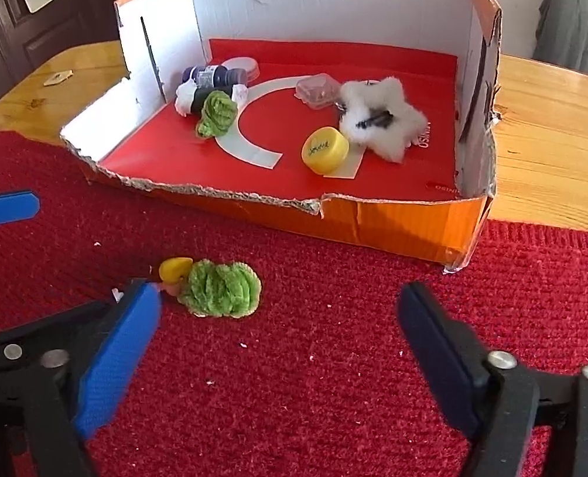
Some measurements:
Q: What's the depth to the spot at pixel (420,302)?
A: 0.098 m.
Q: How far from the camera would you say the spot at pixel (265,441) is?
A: 0.137 m.
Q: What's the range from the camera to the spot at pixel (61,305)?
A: 0.181 m.
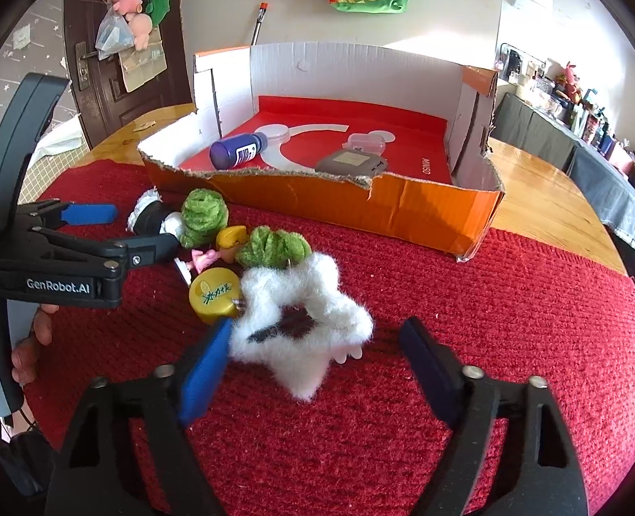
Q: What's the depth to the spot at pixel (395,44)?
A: 0.808 m.
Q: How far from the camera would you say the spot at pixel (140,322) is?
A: 0.115 m.
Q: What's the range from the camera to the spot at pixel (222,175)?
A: 0.133 m.
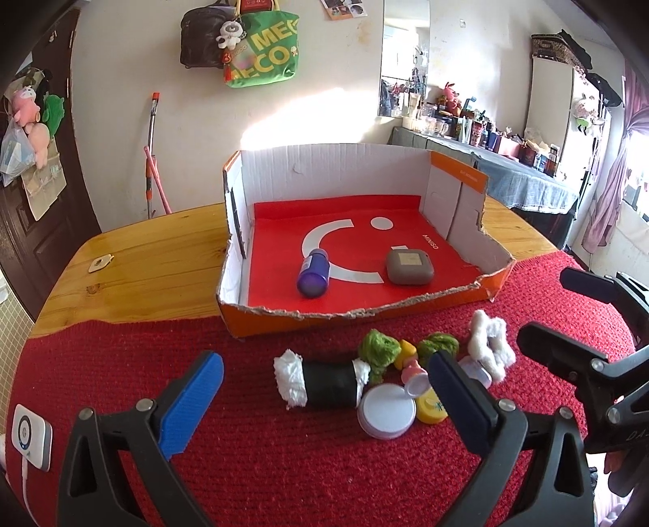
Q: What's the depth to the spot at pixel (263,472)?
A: 0.118 m.
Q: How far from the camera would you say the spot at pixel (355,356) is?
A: 0.185 m.
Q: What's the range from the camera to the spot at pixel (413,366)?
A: 0.156 m.
